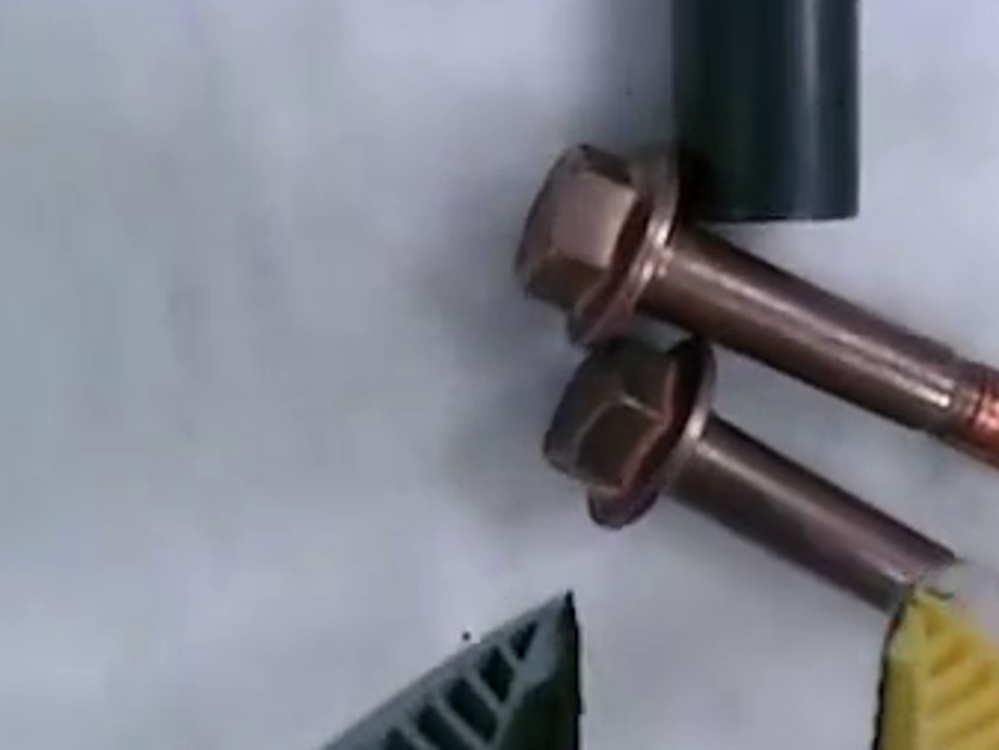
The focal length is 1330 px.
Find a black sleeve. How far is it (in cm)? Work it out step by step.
Pixel: (763, 19)
Edge pixels: (671, 28), (858, 28)
Apparent size = 858 - 671 = 187 px
Real size: about 1.8 cm
Depth = focal length * real size / apparent size = 1330 * 1.8 / 187 = 12.8 cm
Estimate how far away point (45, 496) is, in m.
0.13
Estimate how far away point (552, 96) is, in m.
0.14
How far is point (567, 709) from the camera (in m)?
0.12
